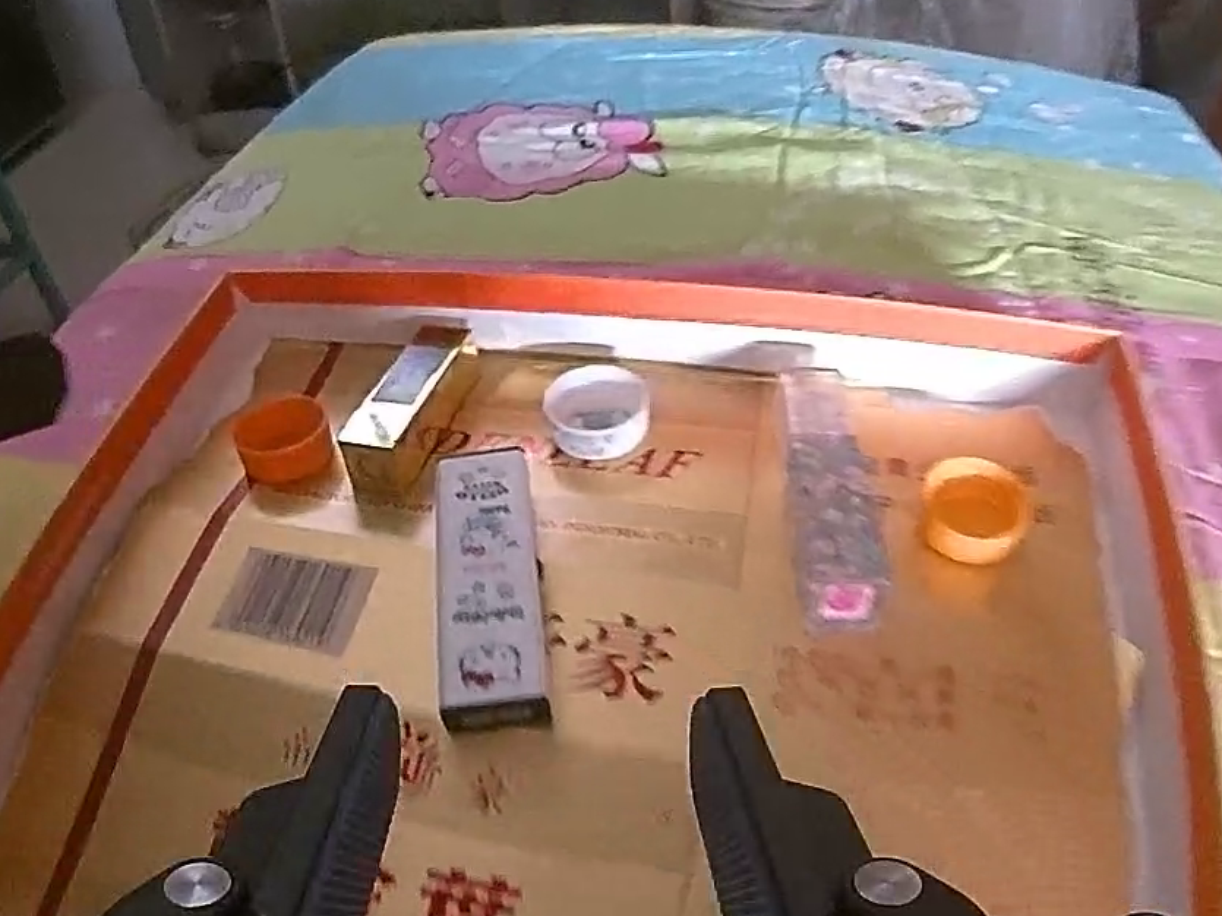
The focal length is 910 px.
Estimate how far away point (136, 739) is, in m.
0.210
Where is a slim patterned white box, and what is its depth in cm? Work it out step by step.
Position in the image: (489, 596)
Opposite edges: (434, 594), (544, 587)
Size in pixels = sqrt((544 - 434)**2 + (594 - 587)**2) = 110 px
Real size ~ 2.6 cm
Depth = focal length * real size / size in pixels = 910 * 2.6 / 110 = 21.5 cm
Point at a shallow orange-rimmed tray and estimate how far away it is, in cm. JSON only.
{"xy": [87, 486], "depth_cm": 24.3}
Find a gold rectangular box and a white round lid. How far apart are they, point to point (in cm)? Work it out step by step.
Gold rectangular box: at (409, 428), depth ~ 25.5 cm
White round lid: at (599, 413), depth ~ 27.1 cm
Offset in the image plane ~ 5.5 cm
Depth offset = 27.1 - 25.5 = 1.6 cm
Total distance = sqrt(offset in the image plane**2 + depth offset**2) = sqrt(5.5**2 + 1.6**2) = 5.7 cm
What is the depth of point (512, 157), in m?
0.407
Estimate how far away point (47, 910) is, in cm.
18.2
